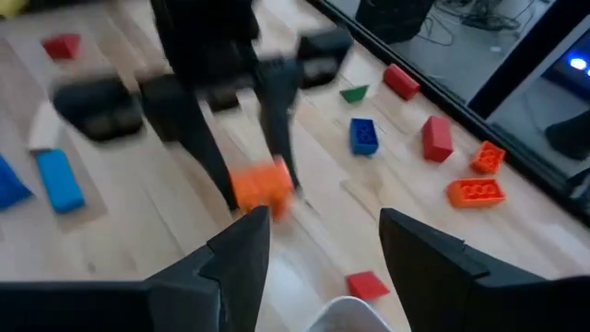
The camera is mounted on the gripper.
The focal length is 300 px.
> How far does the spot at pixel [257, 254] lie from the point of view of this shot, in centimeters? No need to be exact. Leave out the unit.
8
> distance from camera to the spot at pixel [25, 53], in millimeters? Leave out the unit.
424
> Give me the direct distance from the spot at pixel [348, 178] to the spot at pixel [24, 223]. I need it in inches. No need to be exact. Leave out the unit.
14
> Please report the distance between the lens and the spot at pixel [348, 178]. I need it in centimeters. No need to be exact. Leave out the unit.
39
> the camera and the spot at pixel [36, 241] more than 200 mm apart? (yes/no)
yes
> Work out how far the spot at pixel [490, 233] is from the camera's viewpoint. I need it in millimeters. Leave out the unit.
381
